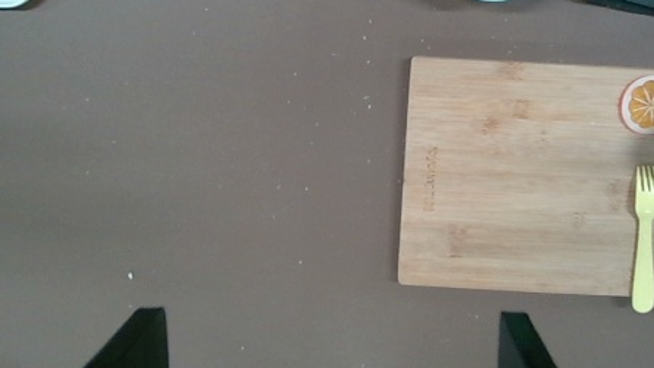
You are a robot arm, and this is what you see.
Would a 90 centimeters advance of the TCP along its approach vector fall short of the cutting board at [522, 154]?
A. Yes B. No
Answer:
B
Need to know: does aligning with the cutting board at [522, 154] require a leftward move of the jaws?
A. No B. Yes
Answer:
A
